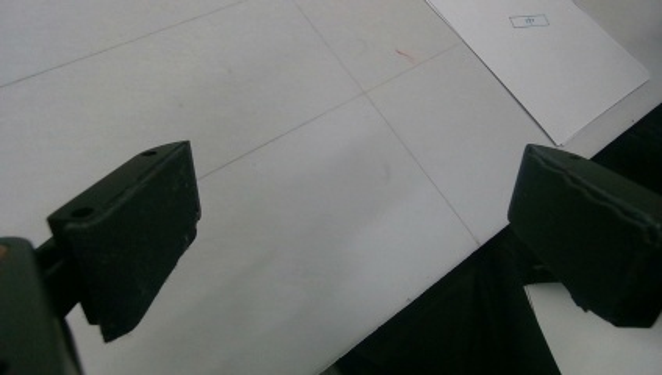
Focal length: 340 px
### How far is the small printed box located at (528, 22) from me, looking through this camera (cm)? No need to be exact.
About 24 cm

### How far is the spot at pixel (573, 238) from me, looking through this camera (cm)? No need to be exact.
About 7 cm

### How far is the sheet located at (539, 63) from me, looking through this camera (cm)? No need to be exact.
About 23 cm

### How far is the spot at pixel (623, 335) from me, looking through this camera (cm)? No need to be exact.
About 17 cm

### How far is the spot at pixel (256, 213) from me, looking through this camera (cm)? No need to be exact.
About 17 cm

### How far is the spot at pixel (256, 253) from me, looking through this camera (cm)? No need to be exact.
About 16 cm

